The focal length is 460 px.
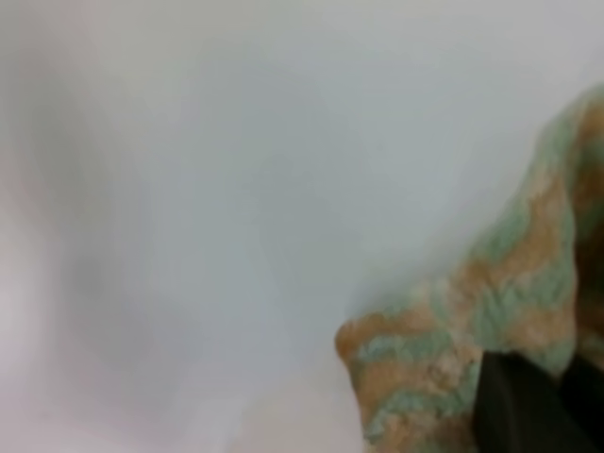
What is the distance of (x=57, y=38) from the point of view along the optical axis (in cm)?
13.8

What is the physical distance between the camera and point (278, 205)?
124 mm

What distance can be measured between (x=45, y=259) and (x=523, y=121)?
5.32 inches

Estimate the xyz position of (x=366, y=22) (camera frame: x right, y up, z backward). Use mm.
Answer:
(17, 50, -118)

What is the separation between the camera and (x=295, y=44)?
0.121 metres

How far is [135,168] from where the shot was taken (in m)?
0.131

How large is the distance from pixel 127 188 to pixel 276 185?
0.043 meters

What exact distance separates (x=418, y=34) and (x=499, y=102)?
2.6 cm

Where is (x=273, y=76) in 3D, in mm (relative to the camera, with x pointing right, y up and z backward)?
(-7, 37, -123)

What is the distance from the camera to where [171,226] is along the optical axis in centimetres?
12.9

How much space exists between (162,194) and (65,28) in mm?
59

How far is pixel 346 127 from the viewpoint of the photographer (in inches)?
4.74

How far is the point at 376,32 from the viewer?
0.118 metres

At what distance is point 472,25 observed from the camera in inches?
4.52

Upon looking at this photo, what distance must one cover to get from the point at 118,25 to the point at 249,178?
0.059 metres

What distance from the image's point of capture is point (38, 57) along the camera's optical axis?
13.9 cm

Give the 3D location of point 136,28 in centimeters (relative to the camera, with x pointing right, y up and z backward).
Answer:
(-4.6, 5.4, -13.2)

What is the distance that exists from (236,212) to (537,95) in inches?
3.17
